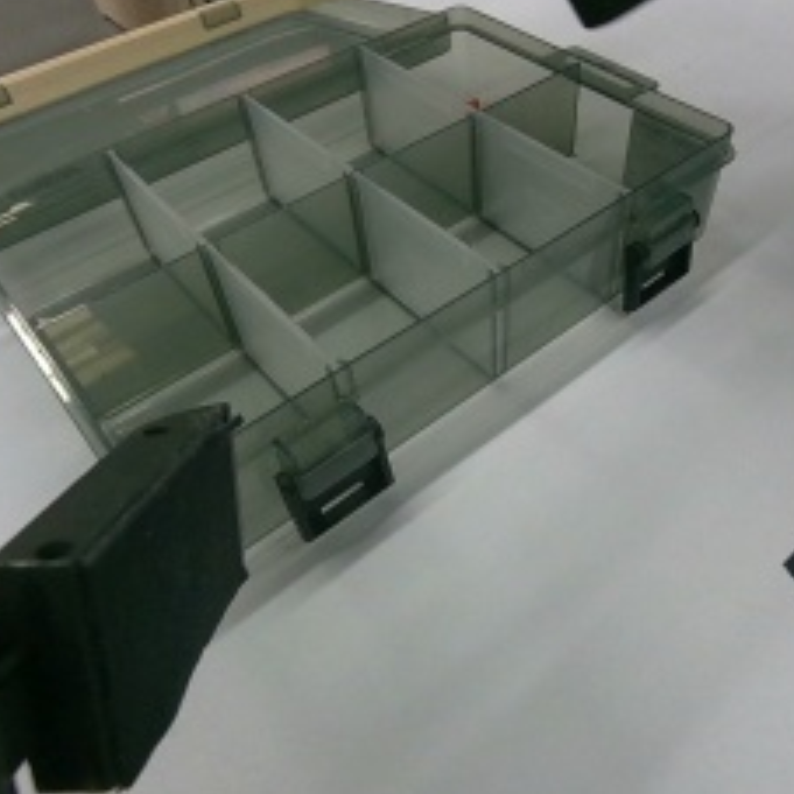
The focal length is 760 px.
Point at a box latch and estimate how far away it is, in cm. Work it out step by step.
Pixel: (334, 473)
Edge pixels: (285, 496), (383, 435)
Size in the image = √((383 - 285)² + (496 - 435)²) = 115 px
Physical size ≈ 2.6 cm
Depth = focal length × physical size / size in the image = 760 × 2.6 / 115 = 17.2 cm
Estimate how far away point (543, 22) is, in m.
0.375
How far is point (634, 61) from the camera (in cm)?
34.8
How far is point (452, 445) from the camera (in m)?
0.207
